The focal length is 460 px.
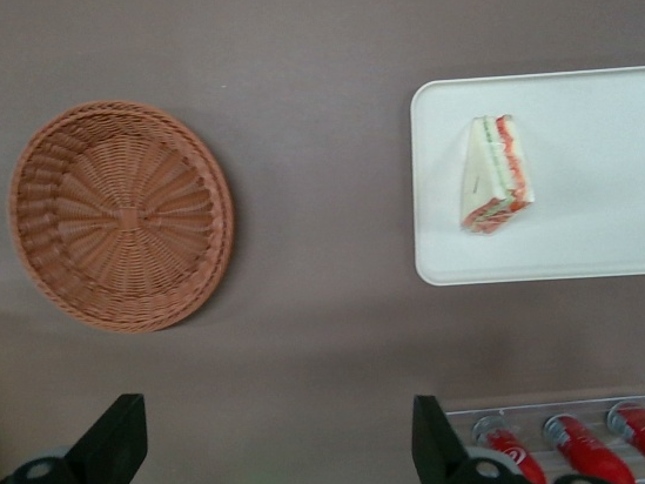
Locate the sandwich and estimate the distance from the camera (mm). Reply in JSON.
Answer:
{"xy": [495, 173], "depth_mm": 523}

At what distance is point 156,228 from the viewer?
61.1cm

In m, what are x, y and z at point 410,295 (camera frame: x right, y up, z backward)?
(0.121, -0.074, -0.626)

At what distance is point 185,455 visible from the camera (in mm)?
666

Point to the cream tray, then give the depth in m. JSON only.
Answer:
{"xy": [607, 168], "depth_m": 0.596}

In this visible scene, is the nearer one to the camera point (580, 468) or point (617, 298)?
point (580, 468)

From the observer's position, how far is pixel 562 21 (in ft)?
1.89

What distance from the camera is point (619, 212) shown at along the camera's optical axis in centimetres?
60.3

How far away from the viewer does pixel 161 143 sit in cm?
59.2

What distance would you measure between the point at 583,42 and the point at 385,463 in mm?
625

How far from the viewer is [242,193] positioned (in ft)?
2.01

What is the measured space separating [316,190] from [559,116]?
326 millimetres

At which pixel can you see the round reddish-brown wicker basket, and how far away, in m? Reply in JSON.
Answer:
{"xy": [122, 216], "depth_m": 0.610}

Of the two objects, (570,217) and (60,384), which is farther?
(60,384)

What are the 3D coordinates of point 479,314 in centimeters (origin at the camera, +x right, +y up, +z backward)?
(21.7, -10.0, -62.6)

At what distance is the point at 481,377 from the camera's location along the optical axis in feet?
2.09

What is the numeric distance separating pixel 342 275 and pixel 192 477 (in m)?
0.39

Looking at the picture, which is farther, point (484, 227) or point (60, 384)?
point (60, 384)

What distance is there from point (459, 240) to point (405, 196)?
9.3 cm

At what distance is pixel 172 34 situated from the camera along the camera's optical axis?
591 mm
